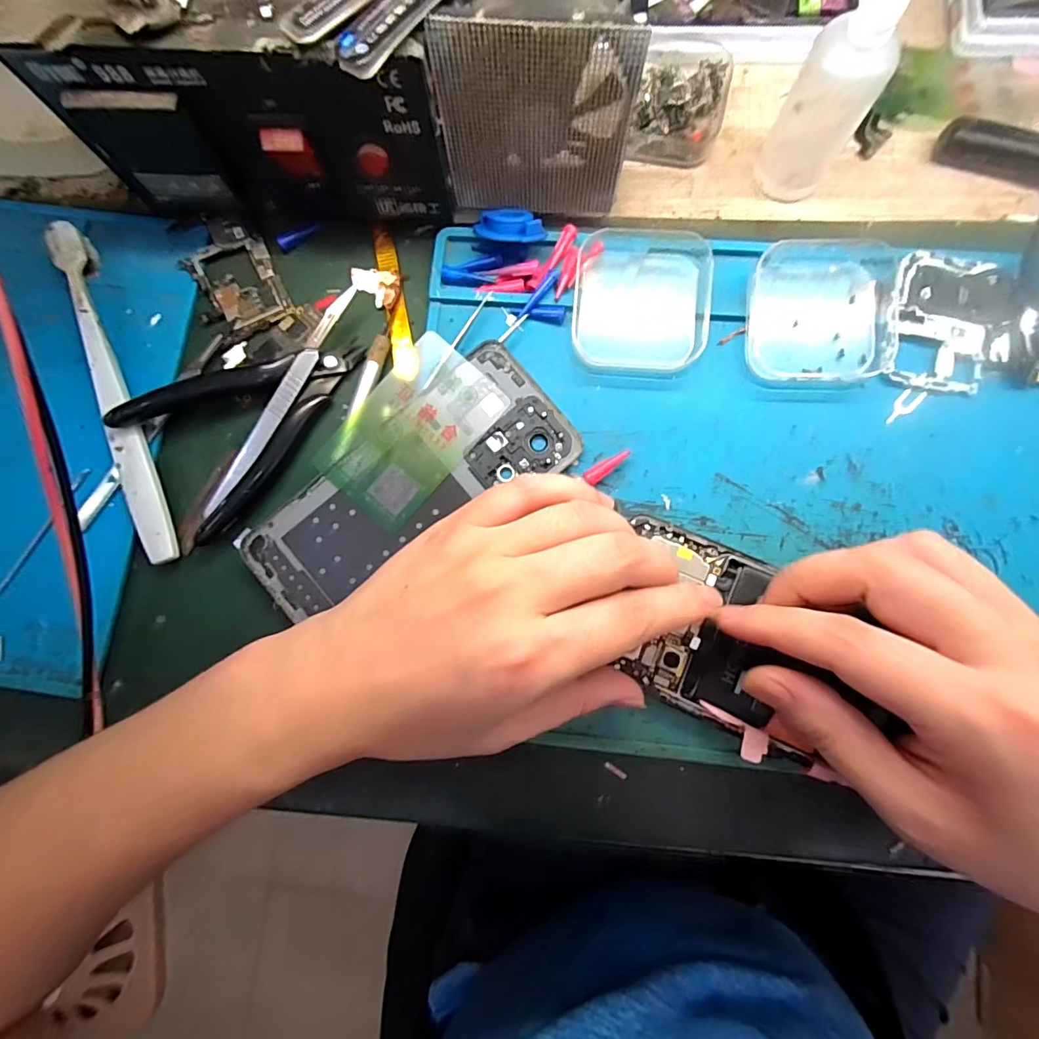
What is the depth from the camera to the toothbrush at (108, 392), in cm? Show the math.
Edge pixels: (63, 221), (167, 564)
Physical size across the view ≈ 17.6 cm
Size in pixels = √((167 − 63)² + (564 − 221)²) = 358 px
Focal length ≈ 470 px
Depth = focal length × physical size / size in pixels = 470 × 17.6 / 358 = 23.1 cm
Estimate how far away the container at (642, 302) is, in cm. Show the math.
Edge pixels: (640, 229), (640, 374)
Physical size across the view ≈ 7.0 cm
Size in pixels = 374 − 229 = 145 px
Depth = focal length × physical size / size in pixels = 470 × 7.0 / 145 = 22.7 cm
